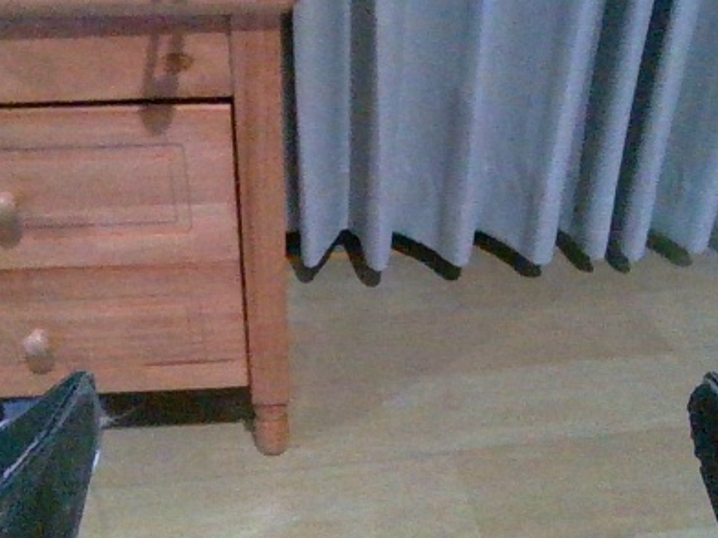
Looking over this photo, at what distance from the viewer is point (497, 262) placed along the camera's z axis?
3.897ft

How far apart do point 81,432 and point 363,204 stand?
2.906 feet

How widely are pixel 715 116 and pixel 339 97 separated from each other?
1.570 ft

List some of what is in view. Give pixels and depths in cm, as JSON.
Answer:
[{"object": "floor", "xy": [513, 469], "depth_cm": 83.8}, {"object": "curtain", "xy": [566, 28], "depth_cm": 86.2}]

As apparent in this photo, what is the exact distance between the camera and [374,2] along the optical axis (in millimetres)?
831

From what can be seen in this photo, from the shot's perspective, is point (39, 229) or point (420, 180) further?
point (420, 180)

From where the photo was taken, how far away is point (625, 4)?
865mm

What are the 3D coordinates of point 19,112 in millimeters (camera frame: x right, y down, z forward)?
(-261, -120, 542)

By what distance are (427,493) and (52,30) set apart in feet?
1.92

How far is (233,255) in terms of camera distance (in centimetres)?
63.6

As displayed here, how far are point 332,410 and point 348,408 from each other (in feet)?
0.07

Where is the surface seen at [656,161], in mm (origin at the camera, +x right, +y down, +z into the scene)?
(392, -142, 969)

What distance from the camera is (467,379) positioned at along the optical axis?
975 millimetres

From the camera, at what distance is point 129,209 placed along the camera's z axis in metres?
0.60

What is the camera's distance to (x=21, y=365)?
0.67m

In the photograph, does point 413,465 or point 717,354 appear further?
point 717,354

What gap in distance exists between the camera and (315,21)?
827mm

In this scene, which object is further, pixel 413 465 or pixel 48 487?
pixel 413 465
